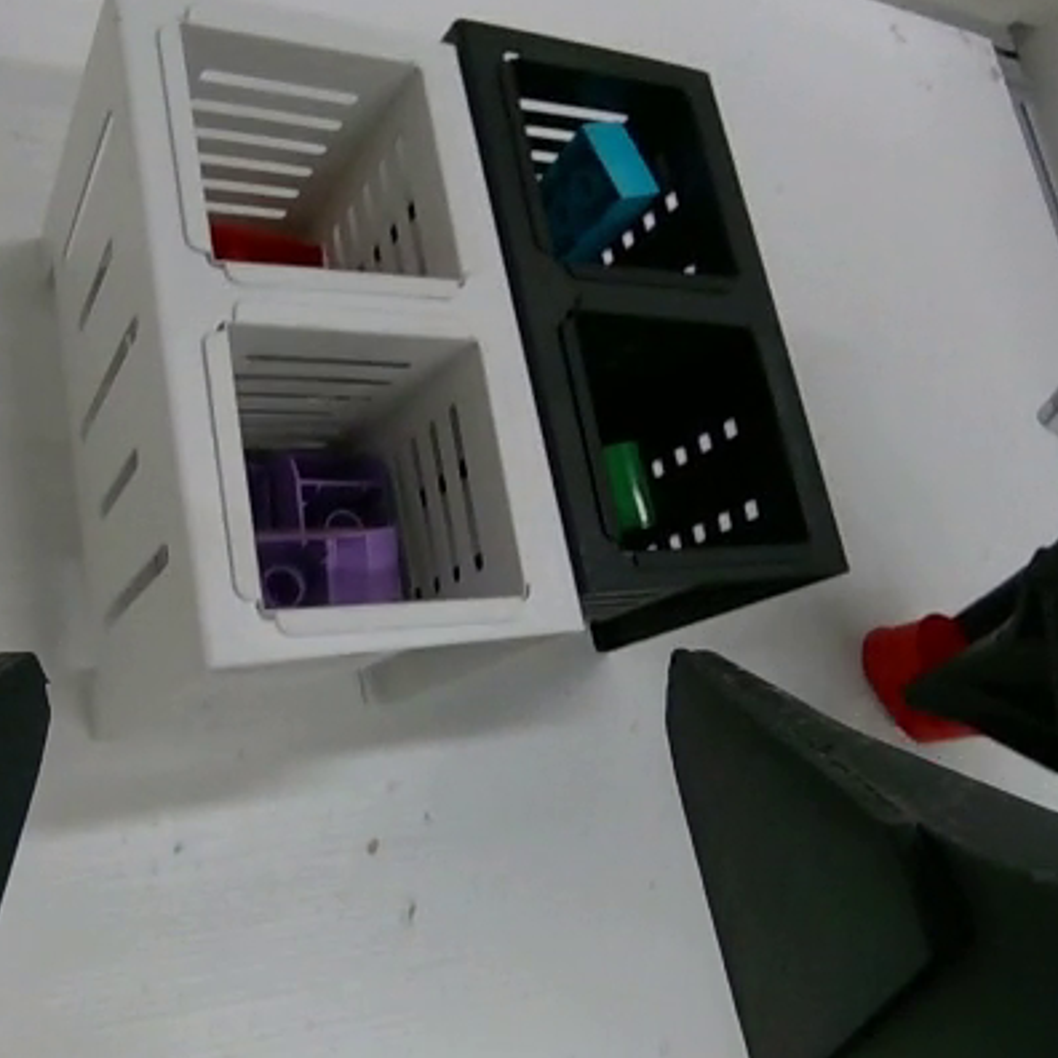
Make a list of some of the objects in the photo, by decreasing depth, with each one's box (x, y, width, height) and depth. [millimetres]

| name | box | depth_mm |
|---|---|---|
| green cylinder | [604, 441, 53, 93] | 381 |
| red block | [211, 219, 112, 48] | 378 |
| black plastic bin | [446, 21, 401, 628] | 373 |
| blue block | [540, 123, 123, 139] | 368 |
| purple plastic object | [254, 452, 141, 80] | 330 |
| purple plastic object | [256, 529, 147, 80] | 301 |

